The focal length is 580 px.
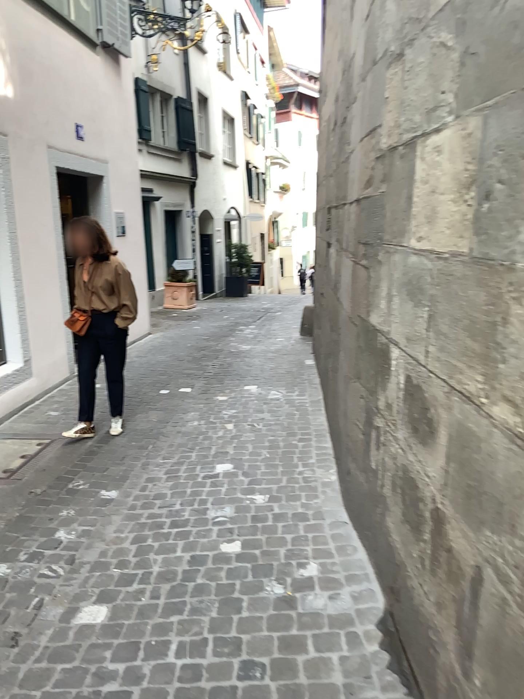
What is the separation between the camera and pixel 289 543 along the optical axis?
2752 millimetres

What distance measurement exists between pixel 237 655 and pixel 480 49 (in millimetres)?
2016

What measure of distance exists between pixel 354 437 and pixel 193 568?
3.10 feet

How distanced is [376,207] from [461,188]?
3.25 feet

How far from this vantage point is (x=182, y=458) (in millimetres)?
3850

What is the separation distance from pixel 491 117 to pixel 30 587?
8.17ft

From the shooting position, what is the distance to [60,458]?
12.6 ft

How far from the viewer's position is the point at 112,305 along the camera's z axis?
4090 millimetres

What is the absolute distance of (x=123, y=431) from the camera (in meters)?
4.39

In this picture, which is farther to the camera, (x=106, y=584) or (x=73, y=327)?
(x=73, y=327)

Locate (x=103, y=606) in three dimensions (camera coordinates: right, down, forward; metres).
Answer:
(-0.64, 1.07, 2.36)

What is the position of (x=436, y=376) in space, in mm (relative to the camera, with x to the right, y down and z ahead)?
(514, 102, 1697)

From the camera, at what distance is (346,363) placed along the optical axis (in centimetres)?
288

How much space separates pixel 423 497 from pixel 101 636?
132 centimetres

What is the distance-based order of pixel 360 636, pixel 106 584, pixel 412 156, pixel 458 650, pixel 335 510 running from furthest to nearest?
pixel 335 510 → pixel 106 584 → pixel 360 636 → pixel 412 156 → pixel 458 650

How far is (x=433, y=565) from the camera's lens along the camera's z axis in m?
1.63

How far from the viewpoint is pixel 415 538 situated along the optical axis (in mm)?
1949

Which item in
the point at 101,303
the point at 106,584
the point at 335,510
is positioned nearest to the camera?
the point at 106,584

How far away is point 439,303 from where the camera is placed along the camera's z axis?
1.67 metres

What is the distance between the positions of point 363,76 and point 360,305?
1.05 metres

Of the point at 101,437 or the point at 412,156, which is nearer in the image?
the point at 412,156

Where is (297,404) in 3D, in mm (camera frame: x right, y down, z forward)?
(312, 531, 4941)

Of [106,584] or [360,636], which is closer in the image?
[360,636]
